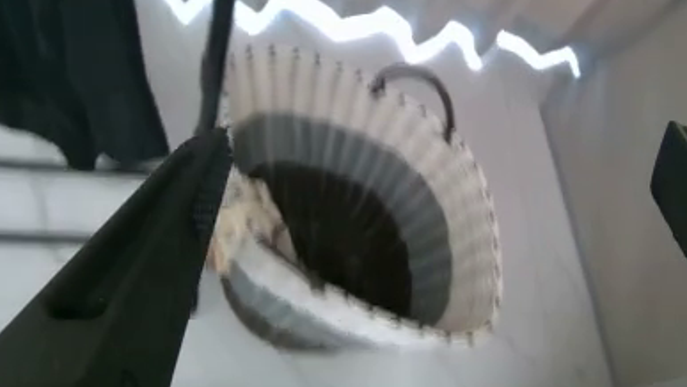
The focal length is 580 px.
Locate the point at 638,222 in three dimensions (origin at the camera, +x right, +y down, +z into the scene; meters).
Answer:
(0.678, 0.069, 1.260)

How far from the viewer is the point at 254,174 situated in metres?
1.082

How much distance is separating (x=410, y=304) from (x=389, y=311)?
0.047 meters

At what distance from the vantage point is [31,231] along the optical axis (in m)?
1.094

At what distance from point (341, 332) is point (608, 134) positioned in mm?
896

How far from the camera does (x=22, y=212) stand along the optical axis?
43.36 inches

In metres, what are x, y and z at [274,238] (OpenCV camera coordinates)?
(-0.086, 0.057, 0.754)

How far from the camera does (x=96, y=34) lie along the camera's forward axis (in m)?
0.631

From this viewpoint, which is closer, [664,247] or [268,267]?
[268,267]

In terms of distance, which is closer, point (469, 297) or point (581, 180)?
point (469, 297)

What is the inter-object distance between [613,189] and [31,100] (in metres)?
1.205

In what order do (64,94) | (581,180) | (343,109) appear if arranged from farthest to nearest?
(581,180)
(343,109)
(64,94)

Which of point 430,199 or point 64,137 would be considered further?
point 430,199

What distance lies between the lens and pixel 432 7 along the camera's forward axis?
4.567ft

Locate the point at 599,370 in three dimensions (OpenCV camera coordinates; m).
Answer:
(0.593, 0.410, 1.295)

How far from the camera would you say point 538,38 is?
4.928ft

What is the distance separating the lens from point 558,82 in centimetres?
153.7

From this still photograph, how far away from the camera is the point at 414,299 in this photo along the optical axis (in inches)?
41.39

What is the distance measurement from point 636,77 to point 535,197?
0.382m

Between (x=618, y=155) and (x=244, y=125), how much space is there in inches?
35.72

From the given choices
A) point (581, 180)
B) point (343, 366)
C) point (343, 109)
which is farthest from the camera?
point (581, 180)

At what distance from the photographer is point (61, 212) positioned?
3.675ft

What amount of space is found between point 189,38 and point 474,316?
91.2 centimetres
